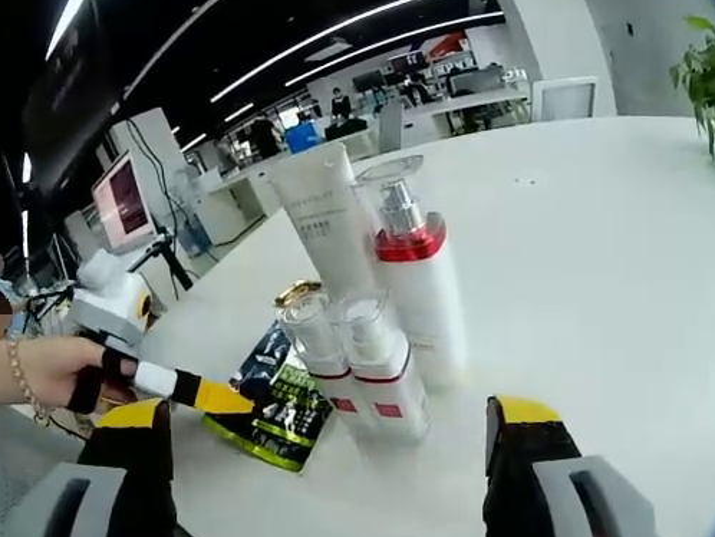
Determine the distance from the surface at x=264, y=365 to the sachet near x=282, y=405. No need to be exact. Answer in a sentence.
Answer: Taking depth into account, the surface at x=264, y=365 and the sachet near x=282, y=405 are 6 cm apart.
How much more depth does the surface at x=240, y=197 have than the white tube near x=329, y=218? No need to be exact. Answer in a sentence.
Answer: Measured from the camera, the surface at x=240, y=197 sits behind the white tube near x=329, y=218 by 348 cm.
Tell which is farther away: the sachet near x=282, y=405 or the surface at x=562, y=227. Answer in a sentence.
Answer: Of the sachet near x=282, y=405 and the surface at x=562, y=227, the camera is farther from the surface at x=562, y=227.
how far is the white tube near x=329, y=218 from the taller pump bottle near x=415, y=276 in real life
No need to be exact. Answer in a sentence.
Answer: The white tube near x=329, y=218 lies at a distance from the taller pump bottle near x=415, y=276 of about 6 cm.
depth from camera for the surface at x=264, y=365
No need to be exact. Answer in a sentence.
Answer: In camera coordinates, the surface at x=264, y=365 has a depth of 30 cm.
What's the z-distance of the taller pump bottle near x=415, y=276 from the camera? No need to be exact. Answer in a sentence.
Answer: The camera is separated from the taller pump bottle near x=415, y=276 by 17 cm.
